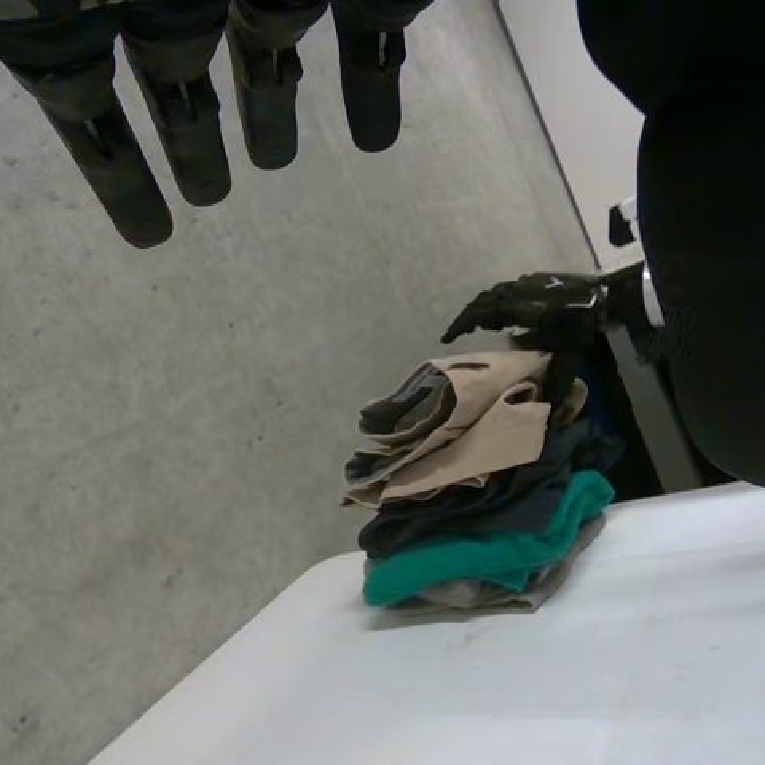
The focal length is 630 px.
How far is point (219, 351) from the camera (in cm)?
92.7
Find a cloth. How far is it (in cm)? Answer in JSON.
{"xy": [506, 558], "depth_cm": 54.4}
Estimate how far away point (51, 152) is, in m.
0.800
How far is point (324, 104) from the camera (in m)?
1.345
